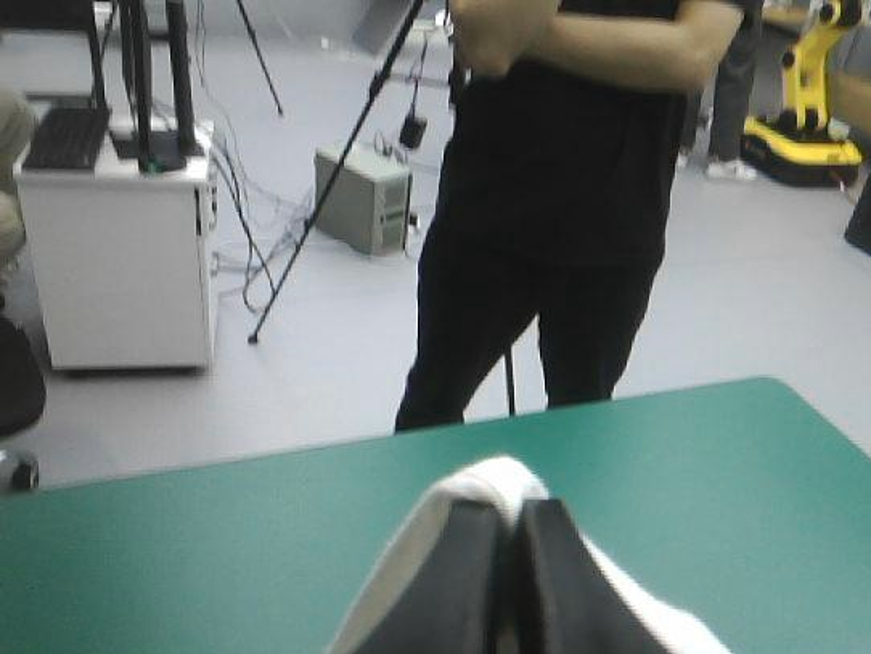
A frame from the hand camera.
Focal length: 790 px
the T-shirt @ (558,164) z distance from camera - 1180 millimetres
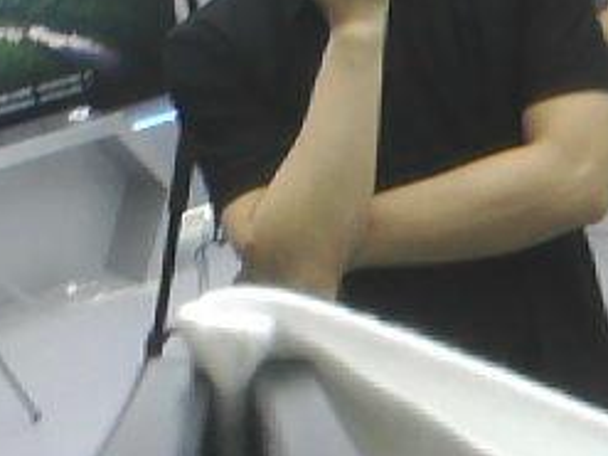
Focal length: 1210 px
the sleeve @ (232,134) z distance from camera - 1162 millimetres
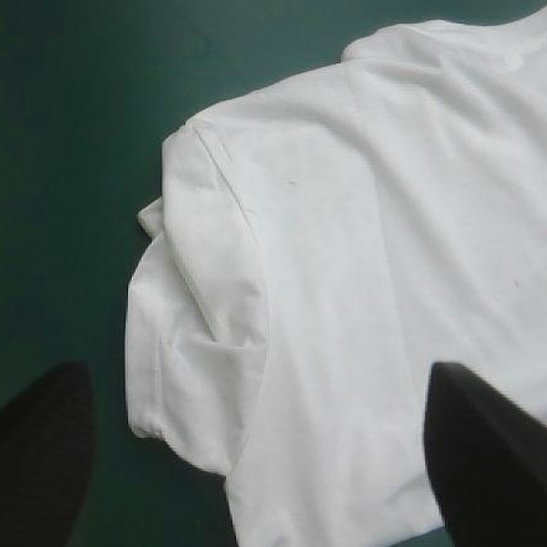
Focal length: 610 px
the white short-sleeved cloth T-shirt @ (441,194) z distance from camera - 399 millimetres
